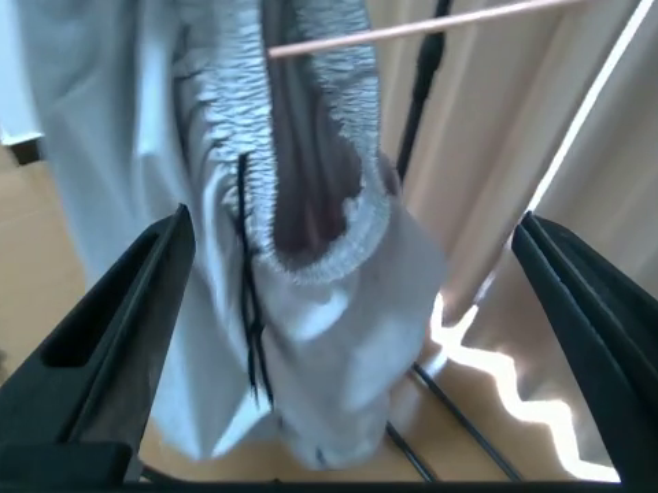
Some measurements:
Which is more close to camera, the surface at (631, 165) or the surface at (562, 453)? The surface at (631, 165)
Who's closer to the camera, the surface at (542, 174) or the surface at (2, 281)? The surface at (542, 174)
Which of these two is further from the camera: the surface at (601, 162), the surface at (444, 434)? The surface at (444, 434)
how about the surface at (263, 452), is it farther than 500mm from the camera Yes
